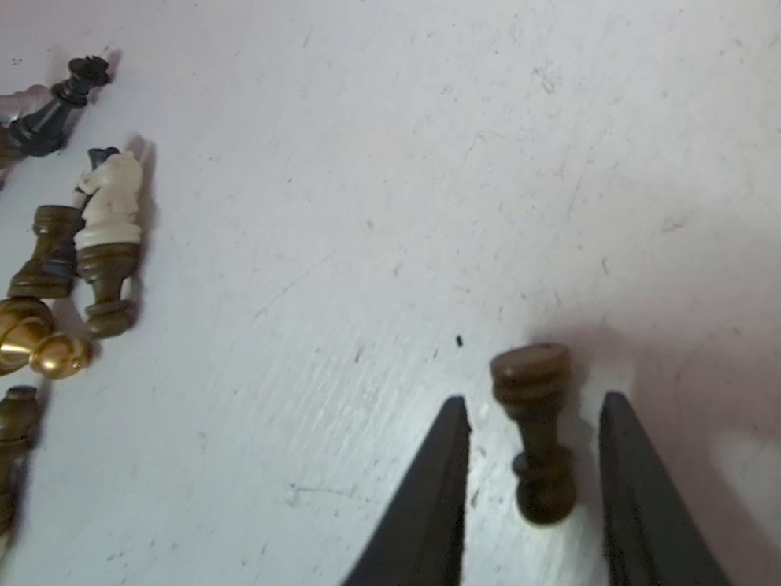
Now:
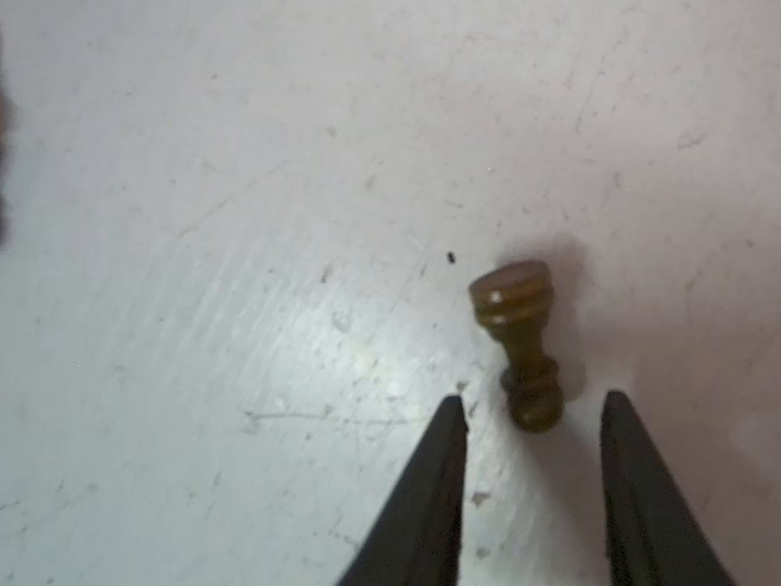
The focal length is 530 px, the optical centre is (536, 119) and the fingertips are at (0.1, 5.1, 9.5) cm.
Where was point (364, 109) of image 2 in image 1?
[395, 203]
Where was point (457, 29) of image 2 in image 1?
[469, 129]
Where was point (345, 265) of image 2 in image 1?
[374, 346]
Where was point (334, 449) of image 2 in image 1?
[356, 528]
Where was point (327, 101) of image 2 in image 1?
[368, 197]
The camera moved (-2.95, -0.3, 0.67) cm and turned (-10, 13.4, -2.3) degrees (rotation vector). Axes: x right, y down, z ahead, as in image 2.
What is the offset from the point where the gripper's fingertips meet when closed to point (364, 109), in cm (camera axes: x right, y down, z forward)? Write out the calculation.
Same point in image 1: (395, 203)
Lens distortion: small
With the camera's turn undone = (395, 203) rotated by (10, -13.4, 2.3) degrees = (251, 104)
Parallax in x = 251 - 364 = -113 px
Pixels from centre = 251 - 536 = -285 px
Depth = (focal length * move right - pixels from centre * move ahead) / parallax = (530 * (-2.95) - (-285) * 0.67) / (-113) = (-1563.5 - (-190.95)) / (-113) = -1372.55 / (-113) = 12.1 cm
Right of the camera = (x - centre x) * depth / focal length = (364 - 536) * 12.1 / 530 = -3.9 cm
Down from the camera = (y - centre y) * depth / focal length = (109 - 119) * 12.1 / 530 = -0.2 cm
From the fingertips = (right, down, depth) - fingertips = (-3.9, -0.2, 12.1) - (0.1, 5.1, 9.5) = (-4.0, -5.3, 2.6) cm
Is that point where the fingertips would close? no
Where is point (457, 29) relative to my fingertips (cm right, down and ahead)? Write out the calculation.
Same point in image 1: (469, 129)
Lens distortion: small
With the camera's turn undone = (469, 129) rotated by (10, -13.4, 2.3) degrees = (336, 28)
Parallax in x = 336 - 457 = -121 px
Pixels from centre = 336 - 536 = -200 px
Depth = (focal length * move right - pixels from centre * move ahead) / parallax = (530 * (-2.95) - (-200) * 0.67) / (-121) = (-1563.5 - (-134)) / (-121) = -1429.5 / (-121) = 11.8 cm
Right of the camera = (x - centre x) * depth / focal length = (457 - 536) * 11.8 / 530 = -1.8 cm
Down from the camera = (y - centre y) * depth / focal length = (29 - 119) * 11.8 / 530 = -2.0 cm
From the fingertips = (right, down, depth) - fingertips = (-1.8, -2.0, 11.8) - (0.1, 5.1, 9.5) = (-1.9, -7.1, 2.3) cm
Is that point where the fingertips would close? no
